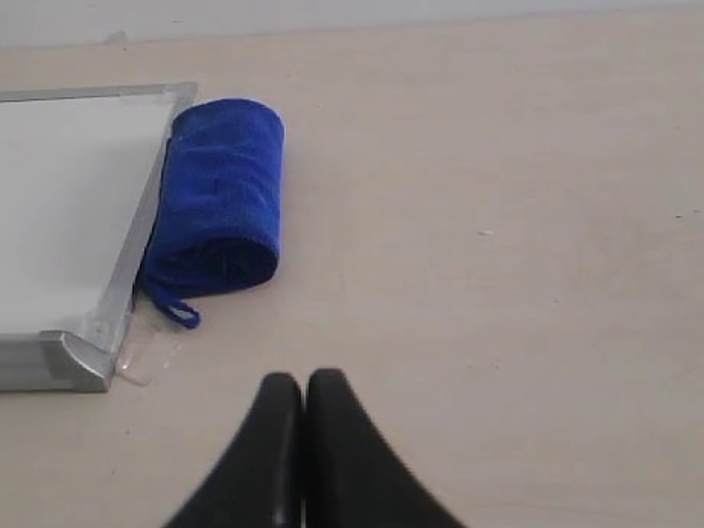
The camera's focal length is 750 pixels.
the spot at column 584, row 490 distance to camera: 299 mm.
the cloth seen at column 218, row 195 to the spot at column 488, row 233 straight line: 150 mm.
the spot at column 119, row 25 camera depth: 646 mm.
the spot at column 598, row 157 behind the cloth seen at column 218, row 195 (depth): 79 mm.
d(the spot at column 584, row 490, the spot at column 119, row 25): 544 mm.
